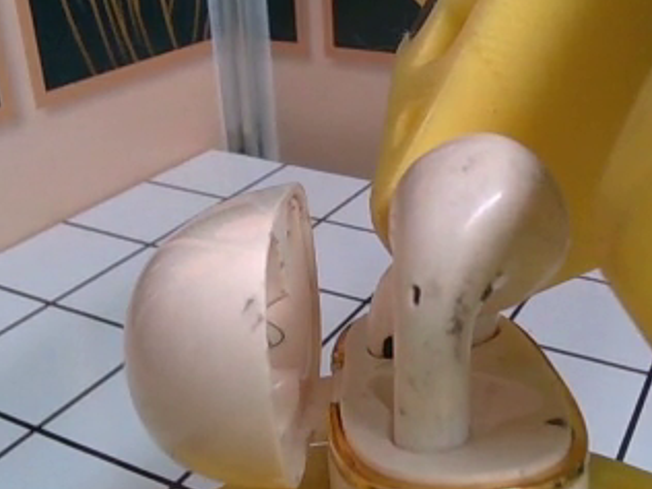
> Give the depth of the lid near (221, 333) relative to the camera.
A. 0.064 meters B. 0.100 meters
A
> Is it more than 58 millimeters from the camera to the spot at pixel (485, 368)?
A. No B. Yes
B
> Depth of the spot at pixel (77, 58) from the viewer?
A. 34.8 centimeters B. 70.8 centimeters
B
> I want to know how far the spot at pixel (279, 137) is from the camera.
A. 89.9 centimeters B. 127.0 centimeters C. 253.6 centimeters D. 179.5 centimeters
A
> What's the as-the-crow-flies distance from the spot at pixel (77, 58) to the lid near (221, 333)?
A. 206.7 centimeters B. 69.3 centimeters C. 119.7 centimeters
B
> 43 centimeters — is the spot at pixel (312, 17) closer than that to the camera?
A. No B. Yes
A
